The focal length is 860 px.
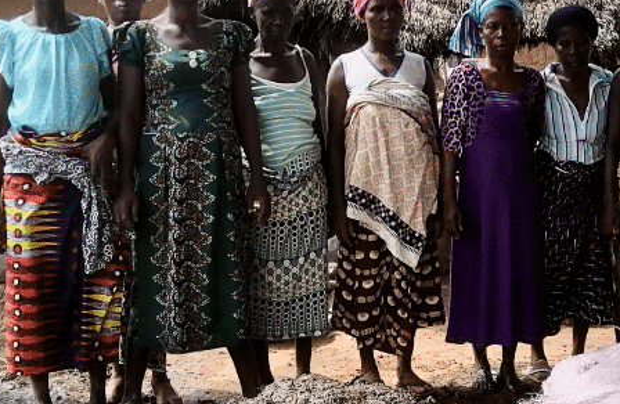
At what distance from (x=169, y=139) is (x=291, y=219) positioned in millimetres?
651

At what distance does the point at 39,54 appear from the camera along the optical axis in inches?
128

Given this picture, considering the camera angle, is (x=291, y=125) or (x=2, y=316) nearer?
(x=291, y=125)

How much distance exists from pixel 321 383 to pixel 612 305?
5.04 feet

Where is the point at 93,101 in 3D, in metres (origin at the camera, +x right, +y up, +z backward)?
(-0.83, 0.38, -3.32)

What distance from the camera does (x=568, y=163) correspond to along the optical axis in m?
3.85

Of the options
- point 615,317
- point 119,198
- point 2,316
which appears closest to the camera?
point 119,198

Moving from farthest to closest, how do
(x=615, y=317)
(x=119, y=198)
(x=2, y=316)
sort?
1. (x=2, y=316)
2. (x=615, y=317)
3. (x=119, y=198)

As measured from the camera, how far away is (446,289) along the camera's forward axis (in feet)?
19.8

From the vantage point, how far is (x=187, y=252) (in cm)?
337

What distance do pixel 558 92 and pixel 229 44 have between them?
1497 millimetres

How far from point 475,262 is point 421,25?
9.27 ft

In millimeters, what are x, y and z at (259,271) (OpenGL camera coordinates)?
(-215, -298, -3654)

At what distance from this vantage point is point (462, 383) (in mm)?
4196

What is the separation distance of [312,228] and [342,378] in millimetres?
1145

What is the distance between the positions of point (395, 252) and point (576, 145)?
939 millimetres

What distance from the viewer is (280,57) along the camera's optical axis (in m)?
3.66

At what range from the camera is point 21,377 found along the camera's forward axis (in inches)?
176

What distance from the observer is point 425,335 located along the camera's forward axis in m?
5.45

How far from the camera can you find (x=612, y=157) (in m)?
3.82

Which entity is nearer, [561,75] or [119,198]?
[119,198]

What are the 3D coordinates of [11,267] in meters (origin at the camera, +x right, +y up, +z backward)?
(-1.14, -0.25, -3.29)

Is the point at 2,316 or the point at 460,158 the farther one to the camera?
the point at 2,316
